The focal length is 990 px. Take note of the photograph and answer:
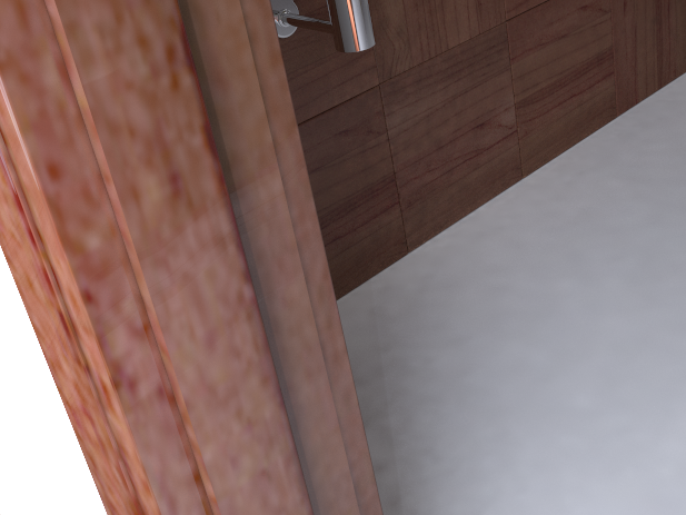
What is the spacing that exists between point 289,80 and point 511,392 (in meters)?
0.55

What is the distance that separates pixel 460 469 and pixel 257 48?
802 millimetres

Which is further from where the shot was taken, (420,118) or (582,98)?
(582,98)

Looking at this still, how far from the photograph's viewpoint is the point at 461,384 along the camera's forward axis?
4.55ft

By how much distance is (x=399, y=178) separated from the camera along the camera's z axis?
5.40 ft

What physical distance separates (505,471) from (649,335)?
0.33 metres

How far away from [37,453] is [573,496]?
0.60 m

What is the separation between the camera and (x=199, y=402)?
22.7 inches

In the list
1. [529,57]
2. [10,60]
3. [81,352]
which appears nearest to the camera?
[10,60]

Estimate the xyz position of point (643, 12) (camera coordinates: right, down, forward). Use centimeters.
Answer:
(63, -51, 199)

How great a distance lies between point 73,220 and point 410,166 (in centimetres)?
119

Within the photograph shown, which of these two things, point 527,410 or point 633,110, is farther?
point 633,110

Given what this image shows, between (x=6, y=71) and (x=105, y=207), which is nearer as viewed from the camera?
(x=6, y=71)

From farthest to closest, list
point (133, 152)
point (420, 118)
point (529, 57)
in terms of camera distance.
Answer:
point (529, 57)
point (420, 118)
point (133, 152)

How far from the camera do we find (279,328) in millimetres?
641

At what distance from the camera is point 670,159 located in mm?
1835

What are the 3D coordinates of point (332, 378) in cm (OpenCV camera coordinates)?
(-1, 8, 69)

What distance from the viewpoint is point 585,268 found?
1.57 metres

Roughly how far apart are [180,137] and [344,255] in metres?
1.10

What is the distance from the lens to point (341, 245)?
1.60 m

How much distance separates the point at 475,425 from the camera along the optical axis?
1.31 metres

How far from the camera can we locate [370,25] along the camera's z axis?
127 cm

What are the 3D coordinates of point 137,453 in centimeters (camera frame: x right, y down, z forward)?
(-11, 11, 57)
